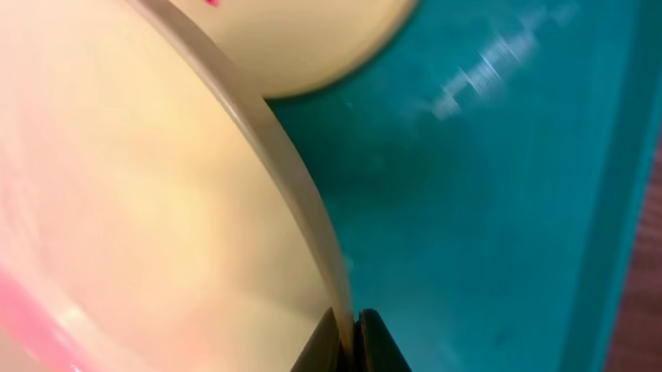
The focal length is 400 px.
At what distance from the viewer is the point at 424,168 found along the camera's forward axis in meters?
0.223

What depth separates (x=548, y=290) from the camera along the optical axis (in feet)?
0.700

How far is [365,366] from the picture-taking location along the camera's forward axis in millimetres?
67

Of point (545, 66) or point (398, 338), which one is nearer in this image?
point (545, 66)

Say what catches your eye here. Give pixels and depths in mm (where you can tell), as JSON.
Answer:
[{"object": "turquoise tray", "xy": [514, 187], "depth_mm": 211}, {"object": "pale yellow-green plate", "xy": [145, 211]}]

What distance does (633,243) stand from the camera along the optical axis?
200 mm

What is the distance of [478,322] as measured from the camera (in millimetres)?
226

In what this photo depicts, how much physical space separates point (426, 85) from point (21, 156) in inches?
7.08

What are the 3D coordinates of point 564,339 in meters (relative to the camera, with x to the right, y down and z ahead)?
(0.130, 0.086, 0.214)

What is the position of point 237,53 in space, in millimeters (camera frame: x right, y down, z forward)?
(-55, -79, 240)

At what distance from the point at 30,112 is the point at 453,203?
7.45 inches

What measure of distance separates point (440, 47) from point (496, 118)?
0.049 m

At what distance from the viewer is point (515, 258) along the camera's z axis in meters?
0.216

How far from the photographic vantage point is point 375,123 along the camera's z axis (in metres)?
0.228

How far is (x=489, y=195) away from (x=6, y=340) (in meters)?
0.222

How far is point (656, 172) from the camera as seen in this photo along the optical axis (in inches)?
7.62

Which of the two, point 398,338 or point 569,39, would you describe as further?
point 398,338

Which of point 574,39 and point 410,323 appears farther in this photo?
point 410,323
